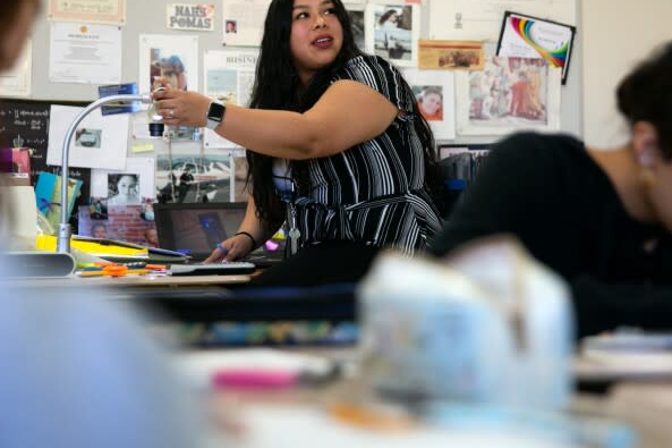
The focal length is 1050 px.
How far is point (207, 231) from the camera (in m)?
3.006
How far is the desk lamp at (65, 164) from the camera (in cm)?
246.3
